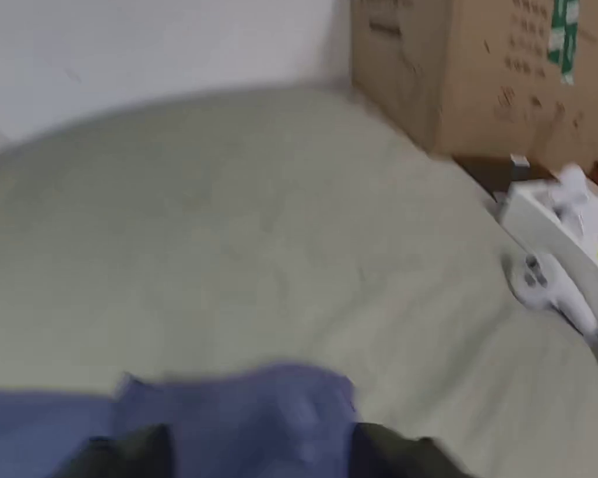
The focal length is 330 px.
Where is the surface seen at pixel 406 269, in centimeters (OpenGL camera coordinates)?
(12.8, -3.4, -38.3)

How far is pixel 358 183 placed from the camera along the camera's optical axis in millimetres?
527

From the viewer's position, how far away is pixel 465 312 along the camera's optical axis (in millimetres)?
337

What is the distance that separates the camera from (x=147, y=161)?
23.72 inches

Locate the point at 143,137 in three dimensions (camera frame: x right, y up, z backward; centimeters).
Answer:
(-35.8, 25.4, -71.1)

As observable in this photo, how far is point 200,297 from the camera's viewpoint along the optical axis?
34.3 cm

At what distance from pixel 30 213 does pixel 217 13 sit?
0.796m

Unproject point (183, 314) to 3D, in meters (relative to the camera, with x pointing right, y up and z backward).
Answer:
(-0.121, -0.078, -0.325)

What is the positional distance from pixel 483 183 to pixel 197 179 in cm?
51.5

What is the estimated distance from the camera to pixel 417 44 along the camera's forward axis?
1.915 ft

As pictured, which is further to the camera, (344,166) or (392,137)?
(392,137)

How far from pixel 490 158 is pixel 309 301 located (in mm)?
546

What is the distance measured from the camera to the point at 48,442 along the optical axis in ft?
0.615

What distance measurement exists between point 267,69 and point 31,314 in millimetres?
984

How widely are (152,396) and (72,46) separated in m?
1.140

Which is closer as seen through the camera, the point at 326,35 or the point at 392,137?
the point at 392,137

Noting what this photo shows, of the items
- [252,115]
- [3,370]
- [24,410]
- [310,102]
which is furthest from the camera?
[310,102]

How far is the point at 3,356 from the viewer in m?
0.265

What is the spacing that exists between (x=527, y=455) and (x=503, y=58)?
0.617 meters

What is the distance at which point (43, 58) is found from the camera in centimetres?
79.4

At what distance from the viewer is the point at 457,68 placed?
0.509 meters

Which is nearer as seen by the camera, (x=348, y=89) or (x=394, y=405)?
(x=394, y=405)

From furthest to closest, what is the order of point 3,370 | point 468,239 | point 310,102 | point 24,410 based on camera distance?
point 310,102, point 468,239, point 3,370, point 24,410
